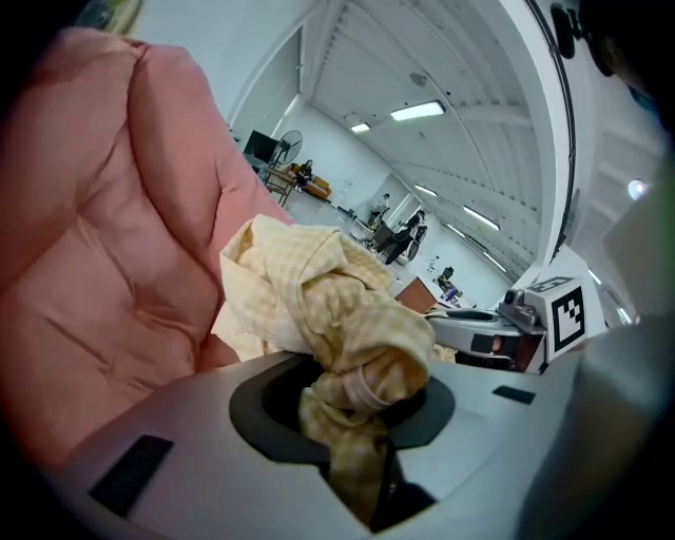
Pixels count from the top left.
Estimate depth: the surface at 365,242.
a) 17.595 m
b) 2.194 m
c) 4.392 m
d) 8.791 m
c

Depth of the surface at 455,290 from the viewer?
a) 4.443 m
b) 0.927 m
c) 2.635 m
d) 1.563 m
d

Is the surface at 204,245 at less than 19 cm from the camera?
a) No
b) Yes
a

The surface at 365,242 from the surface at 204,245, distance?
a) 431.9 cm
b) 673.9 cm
a

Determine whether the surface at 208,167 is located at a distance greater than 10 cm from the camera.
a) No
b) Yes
b

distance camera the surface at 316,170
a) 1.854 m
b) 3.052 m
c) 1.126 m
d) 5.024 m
d

